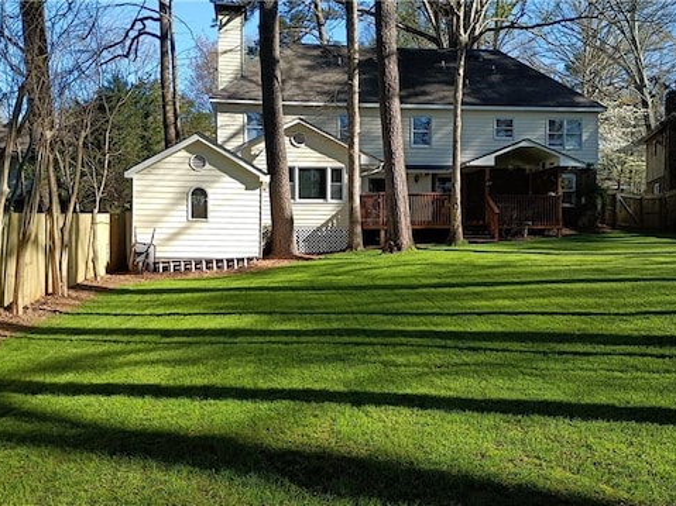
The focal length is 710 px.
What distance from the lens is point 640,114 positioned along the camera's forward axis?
41542mm

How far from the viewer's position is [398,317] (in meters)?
9.26

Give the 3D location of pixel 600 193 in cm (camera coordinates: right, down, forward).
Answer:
(1031, -233, 2736)

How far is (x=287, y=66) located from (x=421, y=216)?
9.10 meters

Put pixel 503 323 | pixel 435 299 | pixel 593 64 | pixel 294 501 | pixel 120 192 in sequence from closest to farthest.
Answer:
1. pixel 294 501
2. pixel 503 323
3. pixel 435 299
4. pixel 120 192
5. pixel 593 64

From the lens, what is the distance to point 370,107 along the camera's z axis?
26.6 m

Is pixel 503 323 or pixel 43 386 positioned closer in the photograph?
pixel 43 386

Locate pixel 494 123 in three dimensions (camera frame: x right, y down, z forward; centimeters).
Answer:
(612, -507, 2736)

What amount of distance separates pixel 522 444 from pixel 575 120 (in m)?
25.5

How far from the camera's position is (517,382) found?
19.1 feet

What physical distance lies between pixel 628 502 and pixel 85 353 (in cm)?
588

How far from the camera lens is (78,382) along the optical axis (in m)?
6.27

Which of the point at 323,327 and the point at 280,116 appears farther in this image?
the point at 280,116

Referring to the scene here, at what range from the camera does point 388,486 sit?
12.5 ft

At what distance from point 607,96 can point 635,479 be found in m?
43.2

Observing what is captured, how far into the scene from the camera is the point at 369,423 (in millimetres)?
4878

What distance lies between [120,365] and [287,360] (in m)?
1.61

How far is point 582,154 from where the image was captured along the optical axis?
2752cm

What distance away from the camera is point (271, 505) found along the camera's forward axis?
3623mm

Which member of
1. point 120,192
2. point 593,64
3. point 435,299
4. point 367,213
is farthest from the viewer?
point 593,64

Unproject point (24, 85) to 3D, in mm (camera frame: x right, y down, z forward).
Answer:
(-4060, -2179, 9356)

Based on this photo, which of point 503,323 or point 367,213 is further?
point 367,213

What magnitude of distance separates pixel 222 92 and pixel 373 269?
45.4 feet
